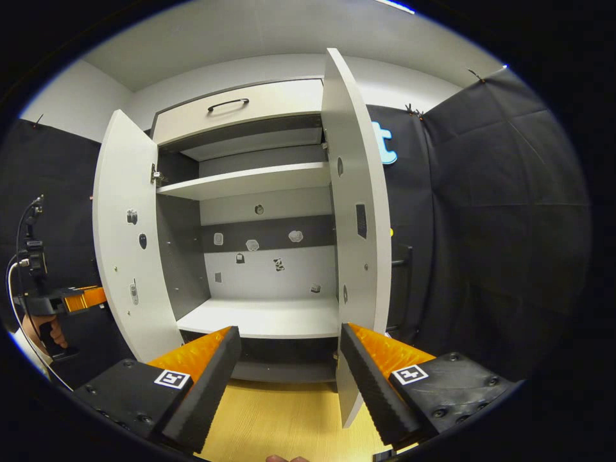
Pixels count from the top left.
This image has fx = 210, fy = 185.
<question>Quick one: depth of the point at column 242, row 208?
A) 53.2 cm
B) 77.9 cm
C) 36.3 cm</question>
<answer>C)</answer>
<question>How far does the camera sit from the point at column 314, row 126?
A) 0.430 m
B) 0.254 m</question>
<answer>B)</answer>
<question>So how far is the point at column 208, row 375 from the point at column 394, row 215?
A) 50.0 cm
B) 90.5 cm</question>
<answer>A)</answer>
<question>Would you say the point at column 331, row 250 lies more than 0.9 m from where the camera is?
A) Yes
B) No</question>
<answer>B)</answer>
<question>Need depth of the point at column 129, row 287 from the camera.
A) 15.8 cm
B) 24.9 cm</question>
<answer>A)</answer>
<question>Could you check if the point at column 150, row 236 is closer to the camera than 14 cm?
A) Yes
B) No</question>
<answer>B)</answer>
